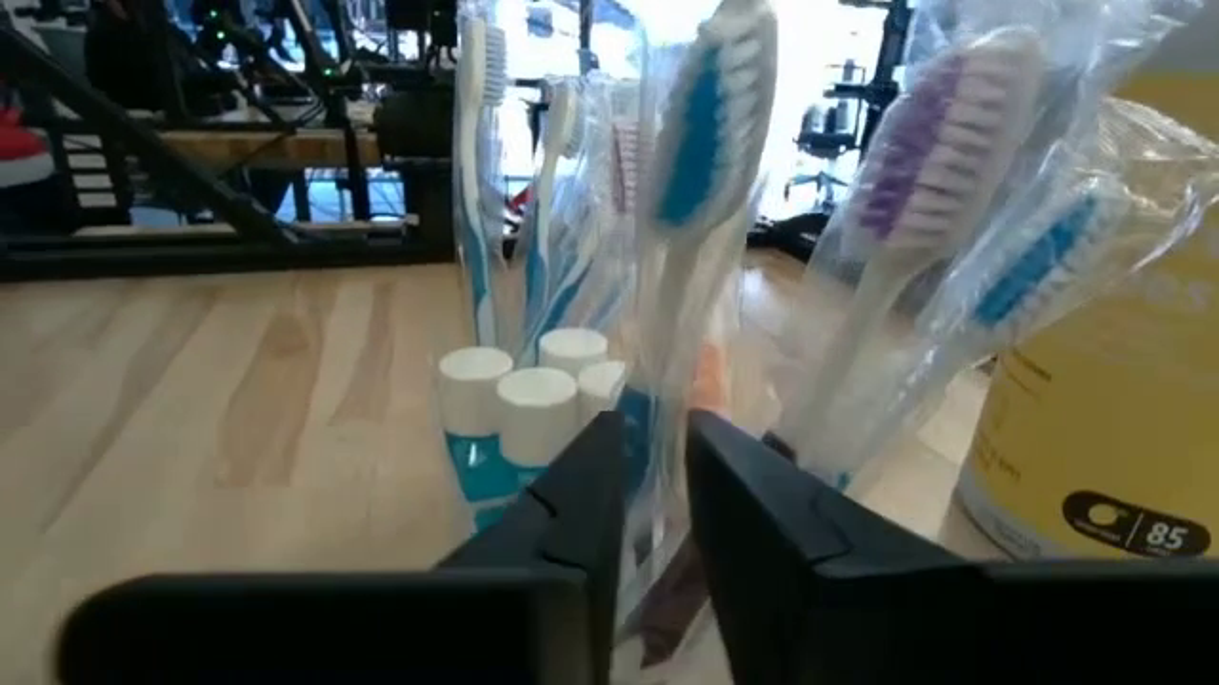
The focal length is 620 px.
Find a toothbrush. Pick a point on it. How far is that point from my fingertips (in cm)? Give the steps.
Where the fingertips would meet: pixel (665, 442), depth ≈ 10.9 cm
Toothbrush: pixel (959, 122), depth ≈ 8.5 cm
Forward = object depth − fingertip depth = 8.5 − 10.9 = -2.4 cm
Right of the fingertips ≈ 3.8 cm
Down from the fingertips ≈ -4.8 cm
Straight-line distance = √(forward² + right² + down²) = √((-2.4)² + 3.8² + (-4.8)²) = 6.6 cm
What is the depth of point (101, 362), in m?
0.376
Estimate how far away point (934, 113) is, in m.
0.086
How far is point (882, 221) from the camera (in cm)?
9.3
